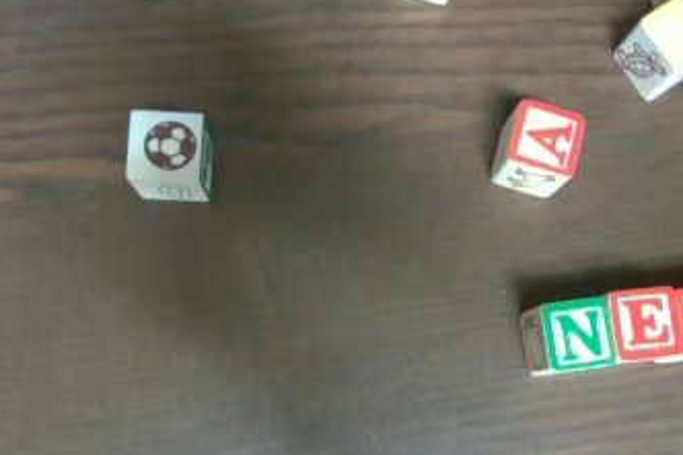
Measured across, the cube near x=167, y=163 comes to 34 millimetres.
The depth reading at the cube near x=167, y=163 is 276 millimetres.
